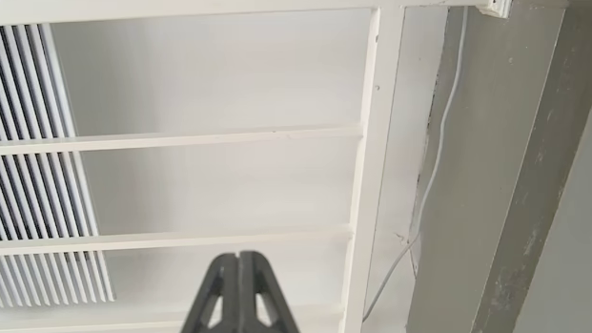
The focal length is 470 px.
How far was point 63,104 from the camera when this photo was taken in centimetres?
79.4

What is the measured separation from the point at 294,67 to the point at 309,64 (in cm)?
3.2

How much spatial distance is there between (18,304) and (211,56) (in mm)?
701

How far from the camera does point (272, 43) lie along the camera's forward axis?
0.992 m

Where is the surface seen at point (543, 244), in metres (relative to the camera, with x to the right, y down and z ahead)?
(0.381, 0.125, 0.779)

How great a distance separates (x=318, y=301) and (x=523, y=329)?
1.683ft

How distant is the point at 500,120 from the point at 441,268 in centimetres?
32.9

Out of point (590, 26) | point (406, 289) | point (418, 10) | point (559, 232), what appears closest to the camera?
point (590, 26)

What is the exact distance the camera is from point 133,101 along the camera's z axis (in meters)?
0.989

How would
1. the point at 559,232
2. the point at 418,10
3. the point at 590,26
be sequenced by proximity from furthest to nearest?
the point at 418,10, the point at 559,232, the point at 590,26

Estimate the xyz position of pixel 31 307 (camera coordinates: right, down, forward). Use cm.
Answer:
(-61.3, 32.5, 98.3)

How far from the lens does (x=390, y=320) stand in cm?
115.7

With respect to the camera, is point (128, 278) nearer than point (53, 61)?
No

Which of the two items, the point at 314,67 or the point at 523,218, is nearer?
the point at 523,218

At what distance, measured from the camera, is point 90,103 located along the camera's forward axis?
0.974 m

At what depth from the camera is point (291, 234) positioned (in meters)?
0.880

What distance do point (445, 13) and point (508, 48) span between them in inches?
10.43

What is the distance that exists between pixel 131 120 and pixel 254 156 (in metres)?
0.284

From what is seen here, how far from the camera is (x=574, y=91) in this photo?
681mm

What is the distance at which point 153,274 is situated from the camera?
1.139 metres

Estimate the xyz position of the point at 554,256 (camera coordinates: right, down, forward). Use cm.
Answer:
(38.9, 13.9, 76.2)

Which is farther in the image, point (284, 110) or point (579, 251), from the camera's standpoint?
point (284, 110)

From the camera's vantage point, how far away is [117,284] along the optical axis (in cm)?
111.2
